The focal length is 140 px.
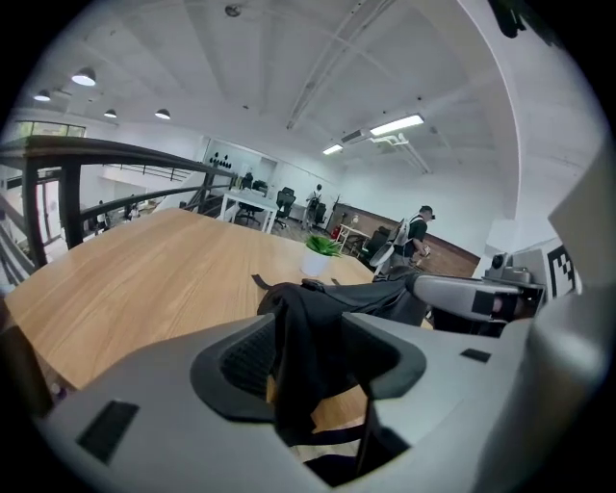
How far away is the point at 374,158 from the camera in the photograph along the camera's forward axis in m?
4.00

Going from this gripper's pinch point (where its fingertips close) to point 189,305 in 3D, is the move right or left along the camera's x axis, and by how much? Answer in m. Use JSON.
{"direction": "left", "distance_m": 0.232}

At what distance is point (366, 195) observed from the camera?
168.01 inches

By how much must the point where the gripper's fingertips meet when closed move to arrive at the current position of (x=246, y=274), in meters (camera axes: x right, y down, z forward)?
(-0.179, 0.029, 0.270)

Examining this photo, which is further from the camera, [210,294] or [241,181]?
[241,181]

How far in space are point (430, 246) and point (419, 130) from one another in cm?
236.5

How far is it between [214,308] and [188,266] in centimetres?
15.4

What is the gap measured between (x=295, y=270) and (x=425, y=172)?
3824 mm

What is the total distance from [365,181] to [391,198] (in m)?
1.34

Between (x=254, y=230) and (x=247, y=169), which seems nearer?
(x=254, y=230)

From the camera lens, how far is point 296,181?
5.48m

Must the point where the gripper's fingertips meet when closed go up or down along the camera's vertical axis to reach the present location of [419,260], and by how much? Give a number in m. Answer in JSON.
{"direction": "down", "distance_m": 0.257}

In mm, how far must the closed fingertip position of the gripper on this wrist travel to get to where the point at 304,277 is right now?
388

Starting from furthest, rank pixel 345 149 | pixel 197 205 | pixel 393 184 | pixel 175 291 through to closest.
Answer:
pixel 345 149 → pixel 393 184 → pixel 197 205 → pixel 175 291

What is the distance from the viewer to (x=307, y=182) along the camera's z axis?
5.49m

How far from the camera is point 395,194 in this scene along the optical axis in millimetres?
3337

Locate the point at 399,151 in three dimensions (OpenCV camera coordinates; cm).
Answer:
(188.9, -194.0, 242.1)

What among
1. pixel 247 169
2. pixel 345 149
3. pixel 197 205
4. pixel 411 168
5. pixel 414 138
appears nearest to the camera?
pixel 197 205

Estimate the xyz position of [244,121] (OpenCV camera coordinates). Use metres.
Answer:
(-2.384, -4.617, 4.213)

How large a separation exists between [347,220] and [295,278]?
4676 millimetres

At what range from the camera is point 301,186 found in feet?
18.14

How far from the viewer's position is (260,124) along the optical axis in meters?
4.41

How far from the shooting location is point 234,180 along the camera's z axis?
266.2 centimetres

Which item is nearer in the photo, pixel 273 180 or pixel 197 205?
pixel 197 205

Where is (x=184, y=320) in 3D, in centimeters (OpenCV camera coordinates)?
(-21.2, 12.9, 18.7)

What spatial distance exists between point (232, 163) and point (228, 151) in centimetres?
50.6

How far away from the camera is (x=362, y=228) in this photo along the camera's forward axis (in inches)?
169.53
